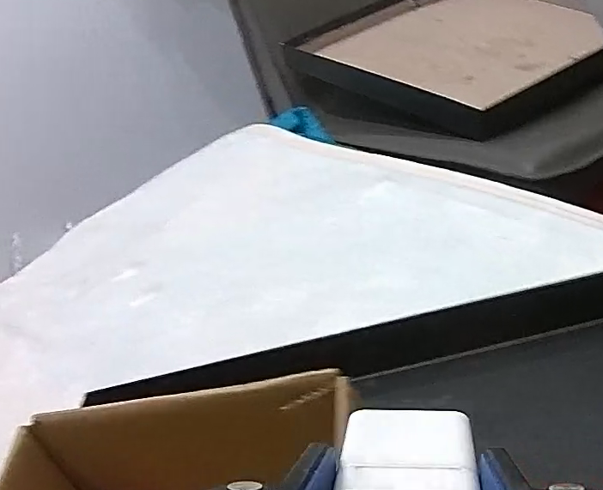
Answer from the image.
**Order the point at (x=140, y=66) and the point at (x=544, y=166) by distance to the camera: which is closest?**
point at (x=544, y=166)

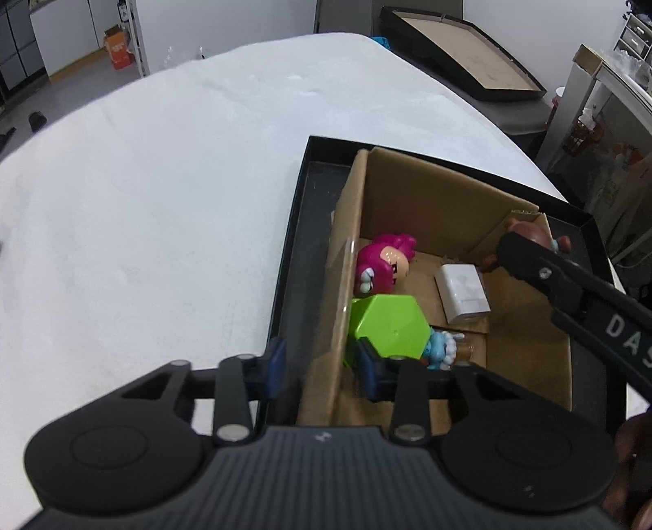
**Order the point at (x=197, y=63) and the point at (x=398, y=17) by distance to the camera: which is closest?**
point at (x=197, y=63)

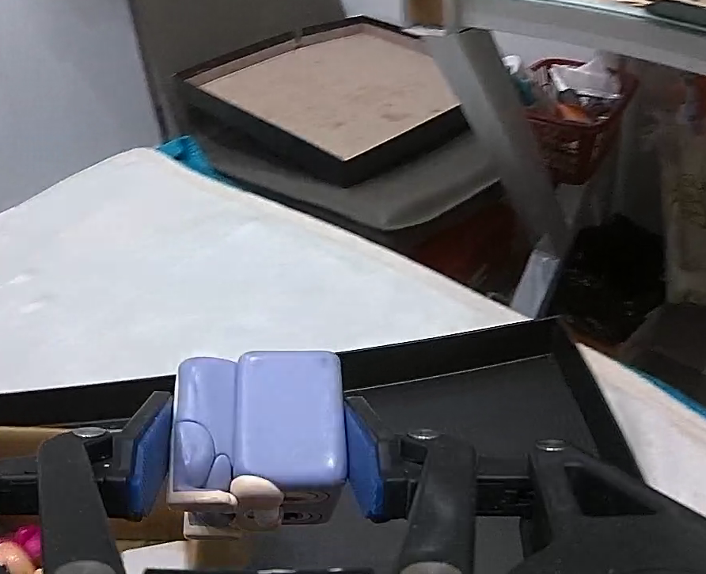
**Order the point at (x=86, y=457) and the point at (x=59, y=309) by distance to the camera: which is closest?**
point at (x=86, y=457)

